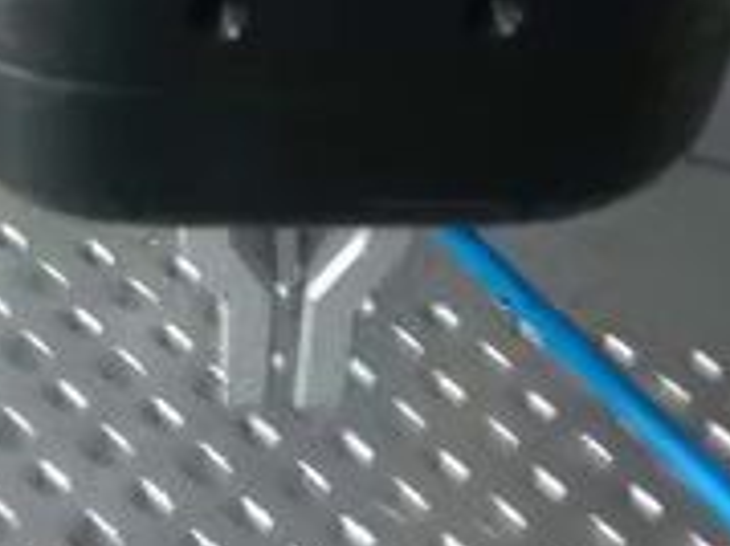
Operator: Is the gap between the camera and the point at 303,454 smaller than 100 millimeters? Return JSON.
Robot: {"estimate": false}
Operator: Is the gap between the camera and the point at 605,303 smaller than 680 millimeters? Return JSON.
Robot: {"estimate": true}
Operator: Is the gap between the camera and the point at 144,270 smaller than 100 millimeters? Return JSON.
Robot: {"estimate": false}
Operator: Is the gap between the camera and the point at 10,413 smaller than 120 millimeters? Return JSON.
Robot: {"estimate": false}
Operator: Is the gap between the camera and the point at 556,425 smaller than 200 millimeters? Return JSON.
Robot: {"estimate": false}
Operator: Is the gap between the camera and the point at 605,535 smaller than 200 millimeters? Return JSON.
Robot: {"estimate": false}
